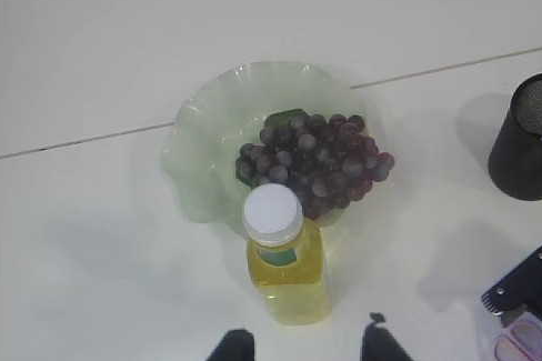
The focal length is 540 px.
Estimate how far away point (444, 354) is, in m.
0.512
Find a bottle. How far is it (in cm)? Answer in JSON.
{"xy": [285, 249], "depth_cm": 39.0}
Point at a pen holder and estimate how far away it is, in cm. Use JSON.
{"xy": [530, 169], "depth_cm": 51.9}
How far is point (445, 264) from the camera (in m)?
0.548
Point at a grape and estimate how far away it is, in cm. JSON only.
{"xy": [357, 119], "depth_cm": 54.3}
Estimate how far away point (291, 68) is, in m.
0.607
